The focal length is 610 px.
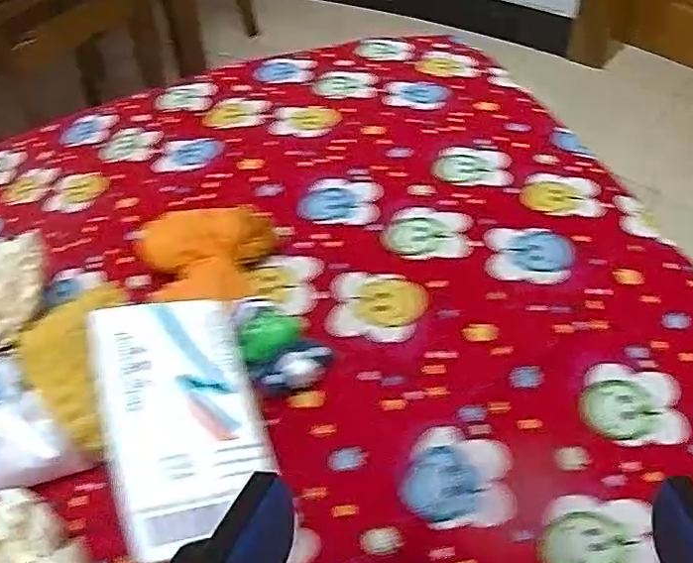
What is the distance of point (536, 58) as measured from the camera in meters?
1.598

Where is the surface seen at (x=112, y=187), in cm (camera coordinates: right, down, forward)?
(-13.9, -5.5, 33.9)

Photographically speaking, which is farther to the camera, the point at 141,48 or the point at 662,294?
the point at 141,48

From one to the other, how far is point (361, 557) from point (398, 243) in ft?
0.476

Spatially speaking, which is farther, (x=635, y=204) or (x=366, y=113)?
(x=366, y=113)

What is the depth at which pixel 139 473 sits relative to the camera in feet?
0.557

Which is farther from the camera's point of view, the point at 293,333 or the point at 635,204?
the point at 635,204

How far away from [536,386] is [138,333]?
14.5 cm

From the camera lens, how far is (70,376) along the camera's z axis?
20.0cm

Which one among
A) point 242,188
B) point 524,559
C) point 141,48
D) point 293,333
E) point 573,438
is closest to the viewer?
point 524,559

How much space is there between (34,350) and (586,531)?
20.0cm

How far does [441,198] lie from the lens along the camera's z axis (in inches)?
11.83

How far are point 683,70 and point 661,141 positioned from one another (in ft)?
1.504

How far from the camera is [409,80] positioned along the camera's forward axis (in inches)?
15.49

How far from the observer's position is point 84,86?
165.4 cm

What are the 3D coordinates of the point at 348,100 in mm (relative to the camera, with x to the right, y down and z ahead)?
(-2, -116, 382)

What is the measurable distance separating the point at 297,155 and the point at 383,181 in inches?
2.29

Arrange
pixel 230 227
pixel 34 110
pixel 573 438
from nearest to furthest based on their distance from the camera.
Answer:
pixel 573 438, pixel 230 227, pixel 34 110

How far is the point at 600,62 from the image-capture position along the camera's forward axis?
61.09 inches

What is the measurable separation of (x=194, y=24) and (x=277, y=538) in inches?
62.29

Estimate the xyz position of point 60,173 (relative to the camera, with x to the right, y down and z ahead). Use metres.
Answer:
(-0.186, -0.070, 0.359)

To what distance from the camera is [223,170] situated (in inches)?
13.23

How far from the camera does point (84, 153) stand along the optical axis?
14.68 inches
